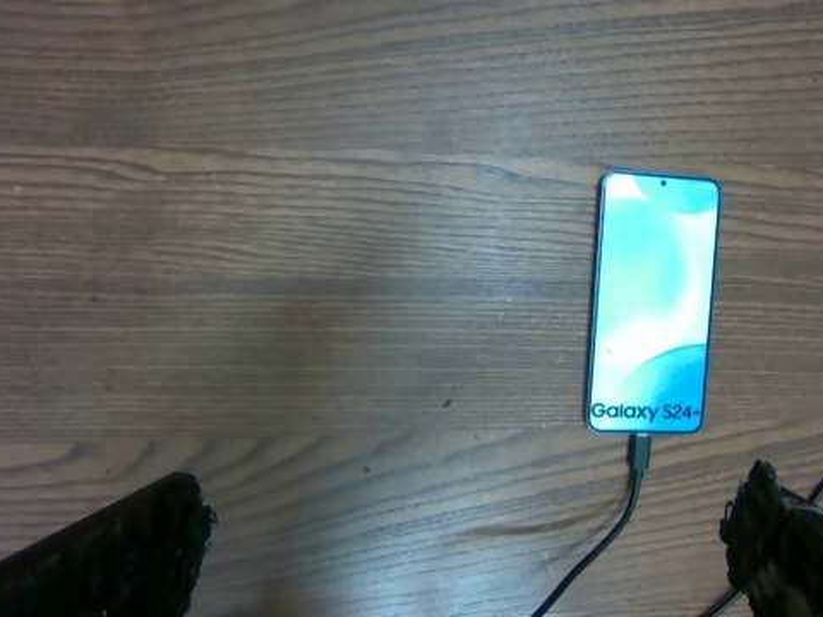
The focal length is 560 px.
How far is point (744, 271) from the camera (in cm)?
35.4
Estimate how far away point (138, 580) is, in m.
0.08
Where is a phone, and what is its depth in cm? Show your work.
Location: (657, 208)
Opposite edges: (641, 432), (662, 174)
Apparent size = √((662 − 641)² + (432 − 174)²) = 259 px
Real size ≈ 15.7 cm
Distance = focal length × real size / apparent size = 560 × 15.7 / 259 = 33.9 cm
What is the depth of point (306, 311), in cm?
31.9
